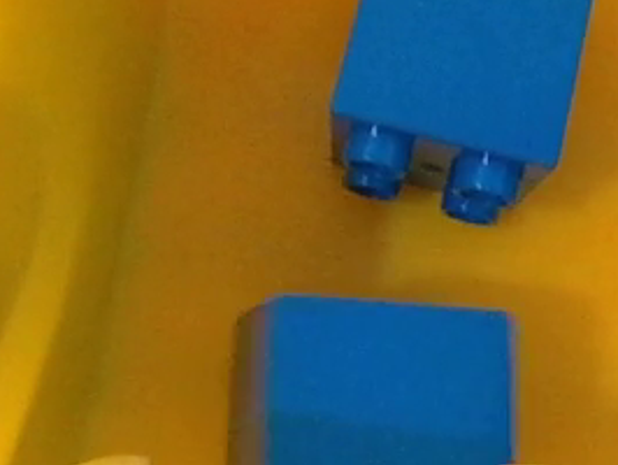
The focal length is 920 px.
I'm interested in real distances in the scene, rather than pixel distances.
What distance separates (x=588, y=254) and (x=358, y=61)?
55 millimetres

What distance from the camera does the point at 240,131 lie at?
15.5 centimetres

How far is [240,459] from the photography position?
128 millimetres

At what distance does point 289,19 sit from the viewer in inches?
6.17

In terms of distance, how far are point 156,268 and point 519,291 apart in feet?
0.20

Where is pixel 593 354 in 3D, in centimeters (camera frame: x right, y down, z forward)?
(4.6, 1.9, 14.9)

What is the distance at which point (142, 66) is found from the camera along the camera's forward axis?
0.483 feet

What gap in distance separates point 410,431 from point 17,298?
5.0 centimetres

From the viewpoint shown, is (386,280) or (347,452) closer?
(347,452)

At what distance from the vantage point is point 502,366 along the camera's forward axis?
0.376ft

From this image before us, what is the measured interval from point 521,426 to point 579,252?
3.0 centimetres

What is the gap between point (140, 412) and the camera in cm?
14.9

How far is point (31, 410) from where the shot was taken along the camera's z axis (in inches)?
4.86

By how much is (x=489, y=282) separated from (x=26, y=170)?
0.08 meters

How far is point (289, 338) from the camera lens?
114 millimetres

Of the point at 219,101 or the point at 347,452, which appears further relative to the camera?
the point at 219,101

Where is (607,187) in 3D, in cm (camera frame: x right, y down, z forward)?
(5.0, -0.8, 15.2)

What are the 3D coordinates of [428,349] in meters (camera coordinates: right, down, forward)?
(0.015, 0.014, 0.114)

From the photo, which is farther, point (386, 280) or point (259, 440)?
point (386, 280)

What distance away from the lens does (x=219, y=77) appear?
0.511ft

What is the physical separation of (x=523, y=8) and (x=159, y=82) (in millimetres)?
64
